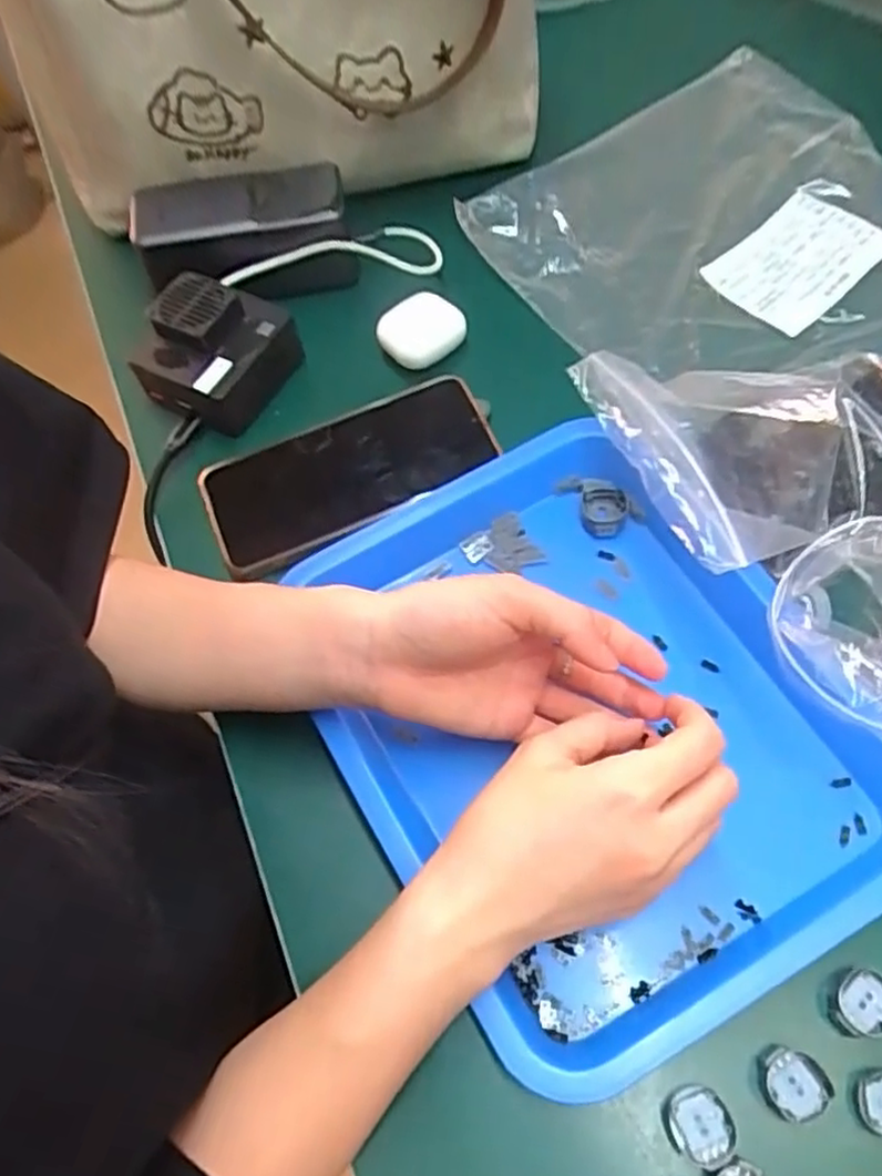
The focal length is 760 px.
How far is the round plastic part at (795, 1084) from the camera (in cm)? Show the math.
Edge pixels: (794, 1049), (794, 1124)
True span ≈ 3.1 cm
Apparent span = 1124 - 1049 = 75 px
Depth = focal length * true span / apparent span = 760 * 3.1 / 75 = 31.4 cm
